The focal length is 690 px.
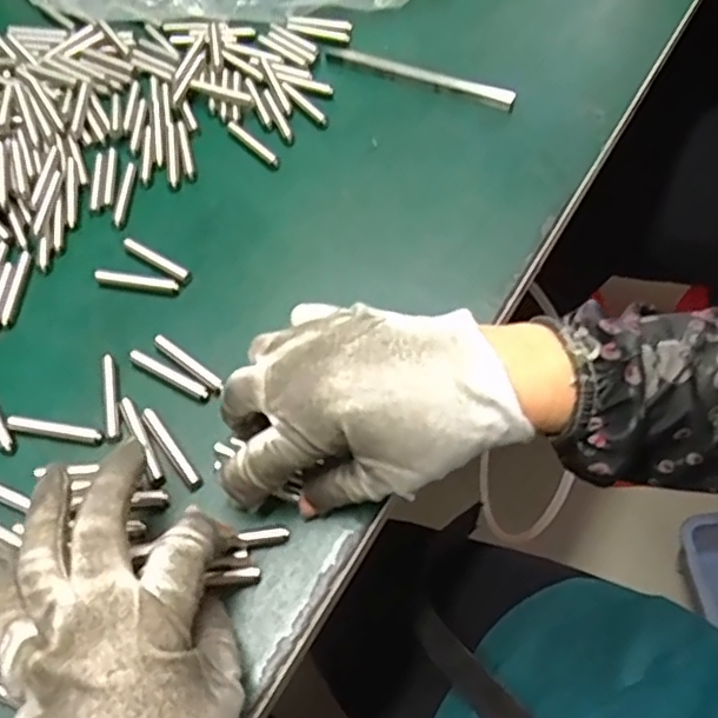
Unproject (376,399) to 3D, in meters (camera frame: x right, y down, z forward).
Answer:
(0.007, 0.016, 0.275)

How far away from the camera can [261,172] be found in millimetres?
441

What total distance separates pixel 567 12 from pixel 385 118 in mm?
215

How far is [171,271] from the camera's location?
1.288 ft

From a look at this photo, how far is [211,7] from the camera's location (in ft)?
1.631

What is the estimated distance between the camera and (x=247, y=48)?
0.499 m

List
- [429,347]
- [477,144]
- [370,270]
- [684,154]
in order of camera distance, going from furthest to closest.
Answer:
[684,154], [477,144], [370,270], [429,347]

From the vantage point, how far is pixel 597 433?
0.282 m

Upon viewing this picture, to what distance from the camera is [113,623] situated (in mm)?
242

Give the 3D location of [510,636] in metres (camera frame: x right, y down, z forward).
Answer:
(0.093, 0.171, 0.433)

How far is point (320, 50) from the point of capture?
50.0 cm

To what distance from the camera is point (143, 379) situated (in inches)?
14.32

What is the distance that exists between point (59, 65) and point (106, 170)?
0.367 ft

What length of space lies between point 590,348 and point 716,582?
85.9cm

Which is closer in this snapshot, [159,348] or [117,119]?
[159,348]

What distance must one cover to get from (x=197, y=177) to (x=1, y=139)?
0.432 feet

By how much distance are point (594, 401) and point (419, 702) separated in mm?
258

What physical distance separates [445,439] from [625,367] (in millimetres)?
75

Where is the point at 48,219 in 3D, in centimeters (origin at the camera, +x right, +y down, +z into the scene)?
(-18.8, -8.4, 41.6)

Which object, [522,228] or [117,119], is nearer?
[522,228]

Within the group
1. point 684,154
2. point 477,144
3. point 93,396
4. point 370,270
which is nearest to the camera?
point 93,396

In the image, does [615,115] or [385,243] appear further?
[615,115]

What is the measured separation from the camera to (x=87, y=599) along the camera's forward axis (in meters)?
0.251
